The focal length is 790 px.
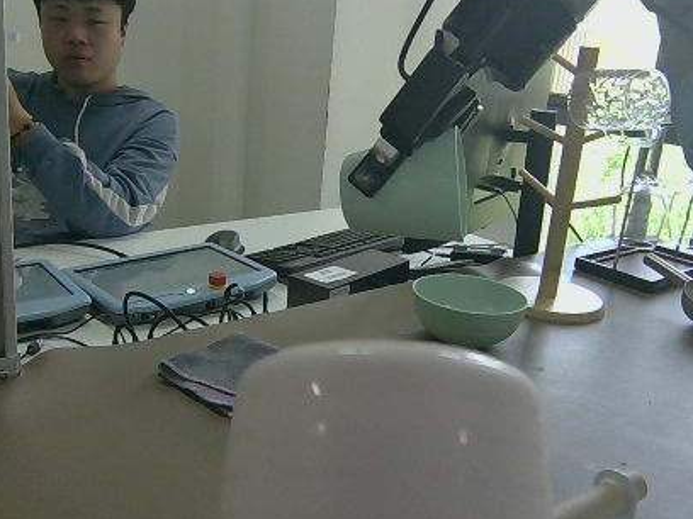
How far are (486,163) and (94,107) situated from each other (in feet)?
2.827

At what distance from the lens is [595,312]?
104.0 centimetres

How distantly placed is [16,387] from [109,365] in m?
0.095

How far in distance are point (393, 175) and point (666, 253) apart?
895 millimetres

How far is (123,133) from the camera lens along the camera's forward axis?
164.4 centimetres

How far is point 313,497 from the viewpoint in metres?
0.119

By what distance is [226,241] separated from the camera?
1469mm

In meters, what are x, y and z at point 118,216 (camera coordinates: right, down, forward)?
(-0.434, -0.082, 1.485)

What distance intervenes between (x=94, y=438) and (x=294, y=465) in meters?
0.577

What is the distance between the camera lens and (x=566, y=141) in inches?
39.02

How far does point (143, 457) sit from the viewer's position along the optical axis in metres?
0.632

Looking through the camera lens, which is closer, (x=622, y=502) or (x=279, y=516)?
(x=279, y=516)

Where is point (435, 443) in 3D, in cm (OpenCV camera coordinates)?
(1.3, 2.8, 12.1)

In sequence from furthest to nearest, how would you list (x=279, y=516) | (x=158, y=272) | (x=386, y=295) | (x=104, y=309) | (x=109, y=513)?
(x=158, y=272) > (x=104, y=309) > (x=386, y=295) > (x=109, y=513) > (x=279, y=516)

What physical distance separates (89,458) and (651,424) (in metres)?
0.520

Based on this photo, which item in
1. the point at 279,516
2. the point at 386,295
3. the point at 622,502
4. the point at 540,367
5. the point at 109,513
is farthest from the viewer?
the point at 386,295

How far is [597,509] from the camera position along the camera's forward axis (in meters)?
0.321

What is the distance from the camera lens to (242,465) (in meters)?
0.127

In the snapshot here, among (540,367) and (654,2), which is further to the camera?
(540,367)

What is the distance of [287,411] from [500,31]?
43.9cm

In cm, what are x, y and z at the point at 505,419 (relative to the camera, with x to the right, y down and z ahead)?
(2.5, 2.6, 12.7)

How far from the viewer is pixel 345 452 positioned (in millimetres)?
120

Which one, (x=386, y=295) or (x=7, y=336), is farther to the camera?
(x=386, y=295)
